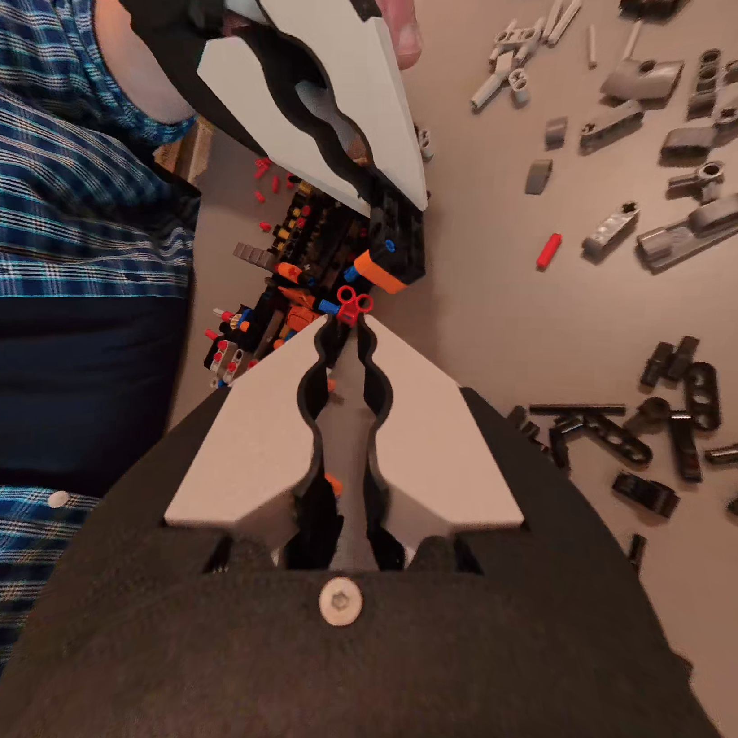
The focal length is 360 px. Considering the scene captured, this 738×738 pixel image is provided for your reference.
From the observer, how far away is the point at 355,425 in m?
0.202

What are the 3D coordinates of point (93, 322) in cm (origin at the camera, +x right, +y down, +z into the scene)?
(-19.6, -3.4, 24.0)

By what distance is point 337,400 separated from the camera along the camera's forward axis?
21.2 centimetres

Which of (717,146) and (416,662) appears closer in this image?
(416,662)

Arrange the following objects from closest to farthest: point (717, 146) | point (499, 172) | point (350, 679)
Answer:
1. point (350, 679)
2. point (717, 146)
3. point (499, 172)

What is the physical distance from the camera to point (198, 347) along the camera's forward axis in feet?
0.976

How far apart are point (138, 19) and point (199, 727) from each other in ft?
0.676

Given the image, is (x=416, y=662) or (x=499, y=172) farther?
(x=499, y=172)

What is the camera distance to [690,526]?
12.8 centimetres

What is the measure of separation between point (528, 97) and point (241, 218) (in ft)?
0.763

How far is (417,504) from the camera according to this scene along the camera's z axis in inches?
2.69

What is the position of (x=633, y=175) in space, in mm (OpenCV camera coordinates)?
(112, -84, 159)

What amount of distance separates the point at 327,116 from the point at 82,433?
25.0 cm

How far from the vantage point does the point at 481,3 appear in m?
0.224

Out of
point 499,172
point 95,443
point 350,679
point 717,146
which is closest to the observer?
point 350,679

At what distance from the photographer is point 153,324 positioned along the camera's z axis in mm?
275

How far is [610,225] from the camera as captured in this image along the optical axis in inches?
6.01

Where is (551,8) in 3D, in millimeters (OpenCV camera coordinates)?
(99, -201, 198)

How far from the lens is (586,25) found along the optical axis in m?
0.186

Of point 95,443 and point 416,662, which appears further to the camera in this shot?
point 95,443

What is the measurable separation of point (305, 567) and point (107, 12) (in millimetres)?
422

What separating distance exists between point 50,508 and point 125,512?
9.16 inches

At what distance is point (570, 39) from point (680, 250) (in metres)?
0.136
